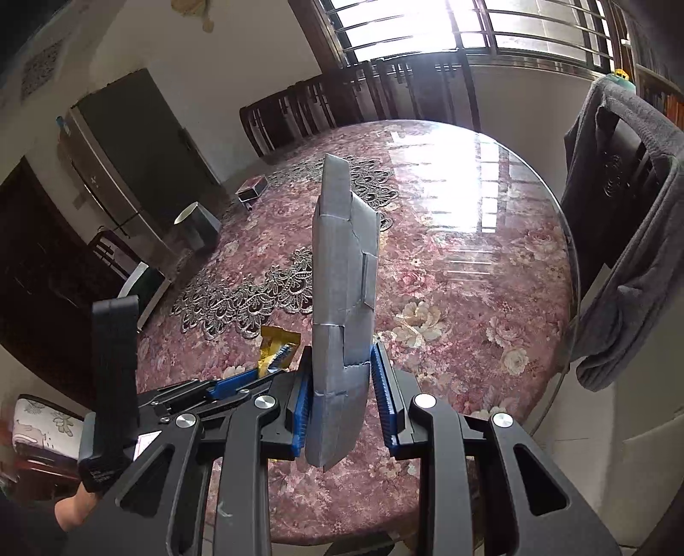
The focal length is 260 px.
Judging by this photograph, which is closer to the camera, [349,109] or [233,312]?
[233,312]

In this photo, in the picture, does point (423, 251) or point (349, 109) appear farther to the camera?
point (349, 109)

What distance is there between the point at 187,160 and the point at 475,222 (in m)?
1.90

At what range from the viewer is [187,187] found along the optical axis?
5.045 ft

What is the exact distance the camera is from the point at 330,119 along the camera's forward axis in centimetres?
108.9

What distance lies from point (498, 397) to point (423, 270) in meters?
0.19

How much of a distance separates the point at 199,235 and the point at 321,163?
380mm

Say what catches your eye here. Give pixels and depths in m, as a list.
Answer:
- grey bin [199,225]: 0.523 m
- flattened grey cardboard box [342,273]: 0.089 m

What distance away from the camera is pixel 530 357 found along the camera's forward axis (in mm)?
217

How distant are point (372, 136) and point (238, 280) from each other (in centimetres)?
57.8

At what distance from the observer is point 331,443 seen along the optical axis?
0.09 metres

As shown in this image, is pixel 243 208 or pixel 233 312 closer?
pixel 233 312

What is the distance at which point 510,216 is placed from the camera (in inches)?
13.27

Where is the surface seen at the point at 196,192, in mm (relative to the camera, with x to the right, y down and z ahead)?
(-1047, -692, 1620)

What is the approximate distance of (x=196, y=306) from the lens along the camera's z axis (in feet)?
1.53

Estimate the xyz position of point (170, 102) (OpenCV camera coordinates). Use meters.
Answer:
(-1.202, -1.308, 1.208)

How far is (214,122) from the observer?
131.0 cm

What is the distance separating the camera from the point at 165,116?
123.2 cm
